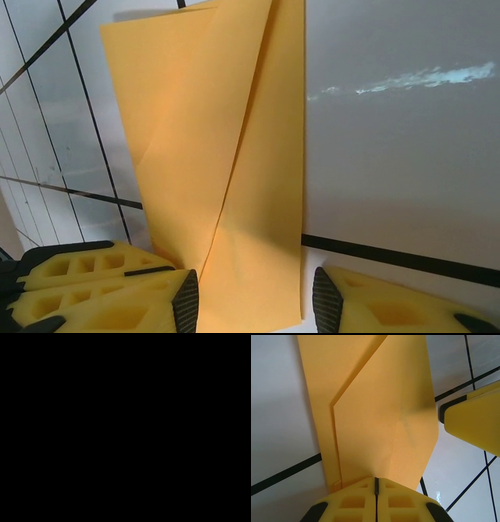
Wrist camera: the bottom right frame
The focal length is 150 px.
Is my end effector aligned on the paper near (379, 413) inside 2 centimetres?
no
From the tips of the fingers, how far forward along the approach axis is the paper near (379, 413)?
2.1 centimetres
